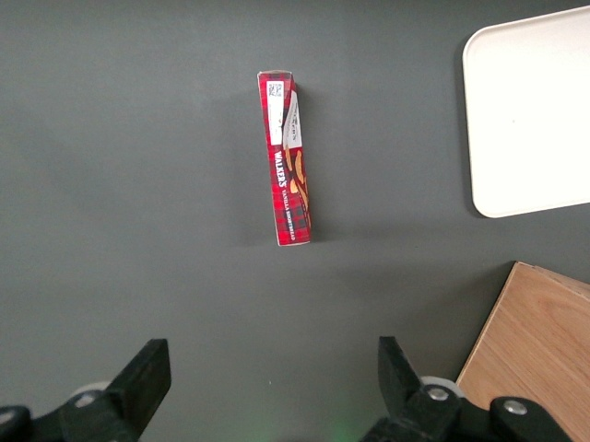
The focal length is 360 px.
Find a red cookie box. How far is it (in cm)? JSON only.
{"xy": [286, 158], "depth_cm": 43.9}
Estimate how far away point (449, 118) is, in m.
0.51
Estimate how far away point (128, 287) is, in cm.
59.1
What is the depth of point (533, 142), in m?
0.51
